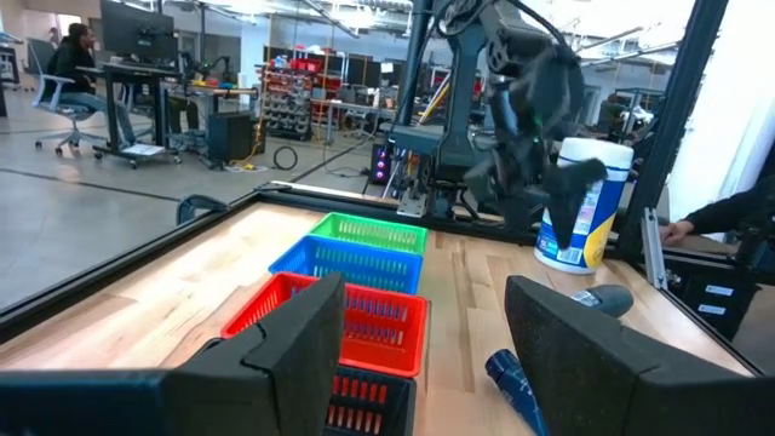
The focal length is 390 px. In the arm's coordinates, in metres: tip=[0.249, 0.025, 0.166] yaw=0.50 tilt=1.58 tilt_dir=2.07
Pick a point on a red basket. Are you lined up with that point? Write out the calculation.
Red basket: at (383, 340)
Going straight down, the gripper lands: below the image
Offset right in the image ~ 0.006 m
Offset up in the image ~ 0.213 m
Image right, in the arm's axes = (cos(yaw), sin(yaw)) = (cos(0.50), sin(0.50)) = (0.878, 0.479)
Image up, in the arm's axes = (-sin(yaw), cos(yaw)) = (-0.479, 0.878)
Move = offset right * image right + offset up * image up = 0.006 * (0.878, 0.479) + 0.213 * (-0.479, 0.878) = (-0.097, 0.190) m
New position = tip + move = (0.249, 0.025) + (-0.097, 0.190) = (0.152, 0.215) m
Length of the move = sqrt((-0.097)**2 + 0.190**2) = 0.213 m
Lined up (within 0.02 m)? 0.213 >= 0.02, so no
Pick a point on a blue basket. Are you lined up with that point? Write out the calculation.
Blue basket: at (380, 268)
Going straight down, the gripper lands: below the image
Offset right in the image ~ -0.003 m
Offset up in the image ~ 0.286 m
Image right, in the arm's axes = (cos(yaw), sin(yaw)) = (cos(0.50), sin(0.50)) = (0.878, 0.479)
Image up, in the arm's axes = (-sin(yaw), cos(yaw)) = (-0.479, 0.878)
Move = offset right * image right + offset up * image up = -0.003 * (0.878, 0.479) + 0.286 * (-0.479, 0.878) = (-0.140, 0.250) m
New position = tip + move = (0.249, 0.025) + (-0.140, 0.250) = (0.109, 0.275) m
Length of the move = sqrt((-0.140)**2 + 0.250**2) = 0.287 m
Lined up (within 0.02 m)? 0.287 >= 0.02, so no
